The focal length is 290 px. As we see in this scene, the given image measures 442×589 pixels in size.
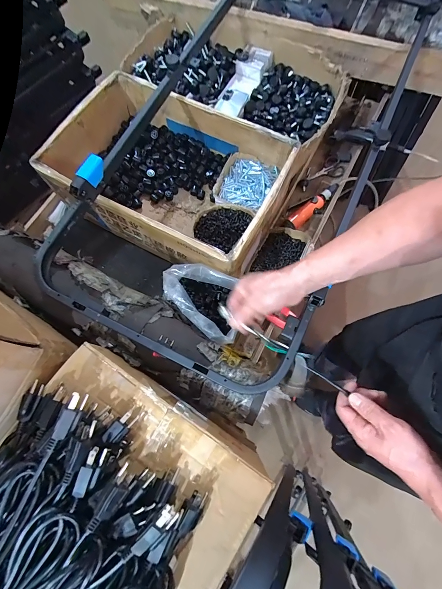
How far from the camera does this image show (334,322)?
1.315 m

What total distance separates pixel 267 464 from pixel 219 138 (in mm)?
1200

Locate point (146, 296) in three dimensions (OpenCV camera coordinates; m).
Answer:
(-0.147, 0.004, 0.572)

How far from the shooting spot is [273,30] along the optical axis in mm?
826

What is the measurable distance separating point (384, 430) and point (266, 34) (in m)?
1.046

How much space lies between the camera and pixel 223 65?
900 millimetres

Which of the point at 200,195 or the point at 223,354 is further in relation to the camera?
the point at 200,195

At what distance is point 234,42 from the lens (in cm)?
89.3

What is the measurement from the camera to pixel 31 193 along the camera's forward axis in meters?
1.574

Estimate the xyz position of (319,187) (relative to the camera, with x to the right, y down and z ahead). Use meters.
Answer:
(0.307, -0.332, 0.898)

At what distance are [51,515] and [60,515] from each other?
1.3 centimetres

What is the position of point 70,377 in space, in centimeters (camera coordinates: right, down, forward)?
(-22.4, 12.3, 43.1)

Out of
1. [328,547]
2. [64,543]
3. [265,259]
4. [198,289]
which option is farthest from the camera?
[265,259]

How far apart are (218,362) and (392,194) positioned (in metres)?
1.821

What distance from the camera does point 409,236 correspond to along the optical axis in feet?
1.191

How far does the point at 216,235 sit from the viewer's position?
2.334 ft

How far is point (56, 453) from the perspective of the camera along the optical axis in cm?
36.3

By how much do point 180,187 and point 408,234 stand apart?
24.40 inches

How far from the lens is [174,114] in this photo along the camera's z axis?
774 mm

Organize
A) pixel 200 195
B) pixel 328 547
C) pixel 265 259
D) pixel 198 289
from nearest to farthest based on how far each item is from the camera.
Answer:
pixel 328 547 → pixel 198 289 → pixel 265 259 → pixel 200 195

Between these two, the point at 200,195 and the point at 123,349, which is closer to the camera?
the point at 123,349

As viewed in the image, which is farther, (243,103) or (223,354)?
(243,103)

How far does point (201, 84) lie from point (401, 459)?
105.9 centimetres
